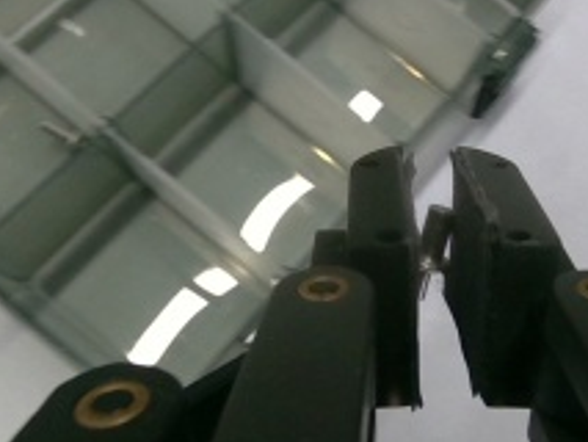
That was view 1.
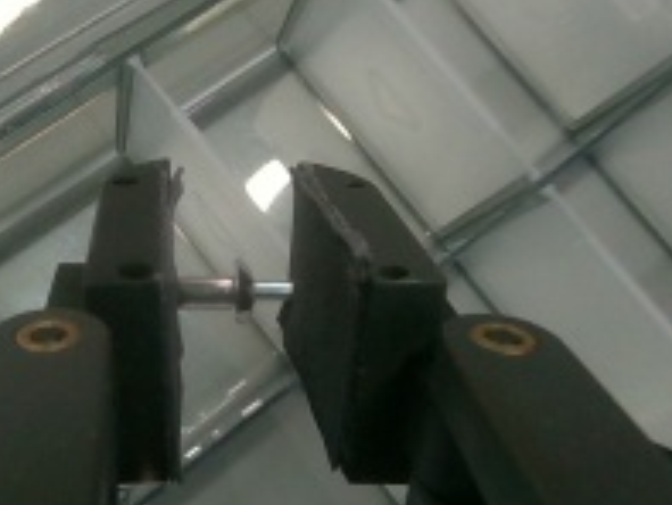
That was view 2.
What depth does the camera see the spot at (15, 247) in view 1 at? Maybe 17.6 centimeters.
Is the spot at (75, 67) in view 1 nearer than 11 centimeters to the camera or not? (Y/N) N
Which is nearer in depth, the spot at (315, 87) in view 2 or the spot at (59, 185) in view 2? The spot at (59, 185) in view 2 is nearer.
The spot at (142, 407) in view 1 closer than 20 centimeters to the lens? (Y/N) Y
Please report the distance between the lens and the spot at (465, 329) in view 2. Close to 8.6 centimeters.
